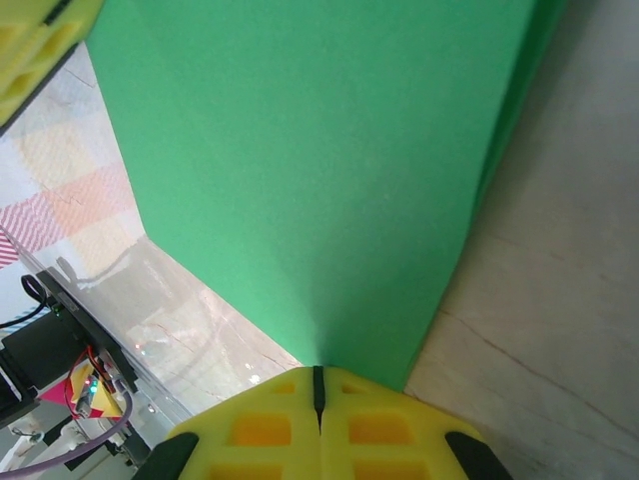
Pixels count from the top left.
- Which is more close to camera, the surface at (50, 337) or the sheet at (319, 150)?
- The sheet at (319, 150) is nearer.
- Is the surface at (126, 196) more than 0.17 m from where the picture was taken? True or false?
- false
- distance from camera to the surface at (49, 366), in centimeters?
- I'd estimate 37.5 cm.
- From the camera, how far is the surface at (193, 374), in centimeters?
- Approximately 19.7 cm.
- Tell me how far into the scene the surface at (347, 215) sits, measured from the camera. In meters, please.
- I'd say 0.061 m.
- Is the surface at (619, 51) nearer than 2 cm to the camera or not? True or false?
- false
